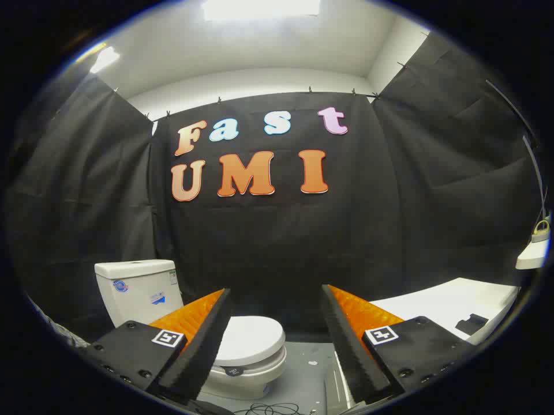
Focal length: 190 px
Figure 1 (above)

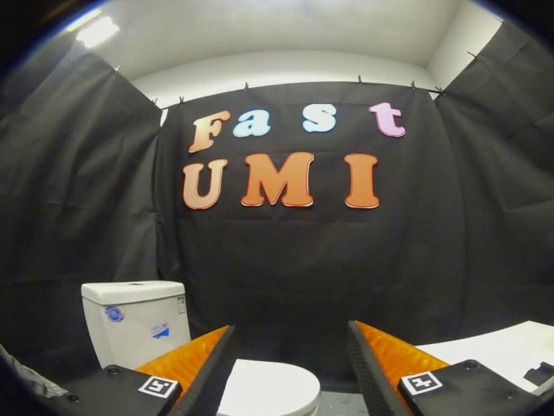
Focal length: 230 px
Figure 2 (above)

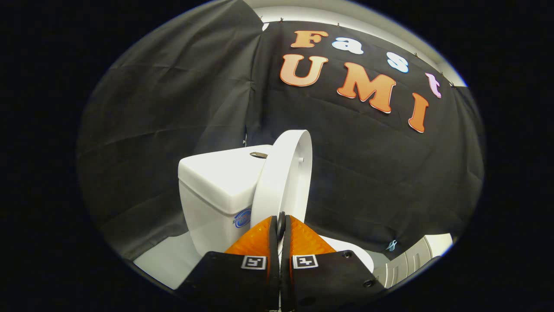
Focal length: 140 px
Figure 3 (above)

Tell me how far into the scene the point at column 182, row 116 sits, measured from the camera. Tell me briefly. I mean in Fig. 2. About 1.77 meters.
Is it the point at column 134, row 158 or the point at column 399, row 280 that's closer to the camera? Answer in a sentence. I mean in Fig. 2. The point at column 399, row 280 sits closer.
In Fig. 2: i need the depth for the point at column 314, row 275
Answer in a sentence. It's about 1.16 meters away.
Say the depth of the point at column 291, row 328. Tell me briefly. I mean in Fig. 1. Estimated at 1.13 meters.
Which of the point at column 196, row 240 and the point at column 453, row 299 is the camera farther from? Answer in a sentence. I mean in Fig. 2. I think the point at column 196, row 240.
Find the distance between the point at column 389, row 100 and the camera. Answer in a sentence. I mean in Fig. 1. I'd say 1.12 meters.
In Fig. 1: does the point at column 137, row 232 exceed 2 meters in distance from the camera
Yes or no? No
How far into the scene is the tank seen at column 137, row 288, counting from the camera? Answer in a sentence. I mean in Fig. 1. It's 0.49 meters away.
